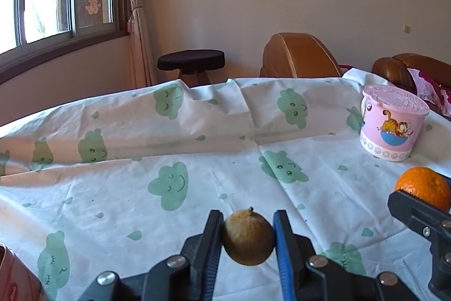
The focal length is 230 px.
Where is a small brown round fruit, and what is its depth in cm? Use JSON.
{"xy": [248, 242], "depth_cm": 10.1}
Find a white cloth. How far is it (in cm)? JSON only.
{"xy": [177, 172], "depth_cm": 25.1}
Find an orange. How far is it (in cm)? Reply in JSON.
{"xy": [423, 186], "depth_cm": 11.4}
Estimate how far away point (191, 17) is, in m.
2.006
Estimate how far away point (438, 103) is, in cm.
152.4
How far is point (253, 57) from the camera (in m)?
2.246
